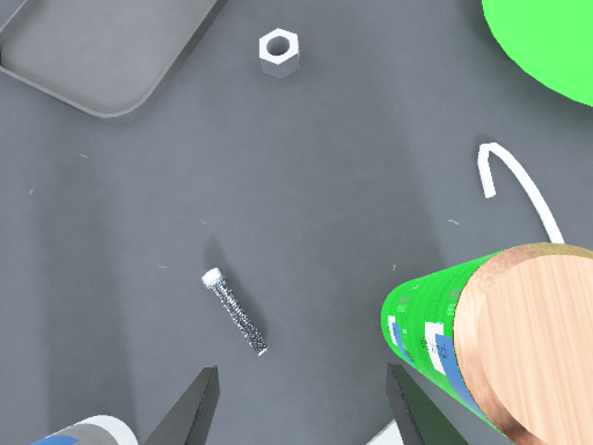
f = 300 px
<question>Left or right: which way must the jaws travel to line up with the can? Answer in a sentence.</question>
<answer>The lateral correction needed for the can is to the right.</answer>
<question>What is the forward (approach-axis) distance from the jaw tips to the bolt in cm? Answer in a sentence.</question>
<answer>The forward distance from the fingertips along the approach axis to the bolt is 8.6 cm.</answer>
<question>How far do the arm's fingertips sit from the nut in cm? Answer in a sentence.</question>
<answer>Measured from the fingertips, the nut is 26.0 cm away.</answer>
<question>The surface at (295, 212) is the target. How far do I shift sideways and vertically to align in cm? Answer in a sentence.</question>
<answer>Centering the claw on the surface at (295, 212) means moving it 0.3 cm left and 3.2 cm up.</answer>
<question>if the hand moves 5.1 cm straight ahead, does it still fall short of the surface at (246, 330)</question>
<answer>Yes</answer>
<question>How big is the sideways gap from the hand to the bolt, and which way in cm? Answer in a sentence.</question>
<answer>I need to move sideways to line up with the bolt, and the move is 4.4 cm left.</answer>
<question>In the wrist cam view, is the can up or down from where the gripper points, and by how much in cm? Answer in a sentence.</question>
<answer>In the end effector frame, the vertical misalignment between the approach axis and the can is 4.1 cm up.</answer>
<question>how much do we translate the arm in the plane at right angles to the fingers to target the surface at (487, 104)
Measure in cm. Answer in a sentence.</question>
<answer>In the wrist camera view, aligning the jaws with the surface at (487, 104) takes a move of 14.5 cm right and 11.0 cm up.</answer>
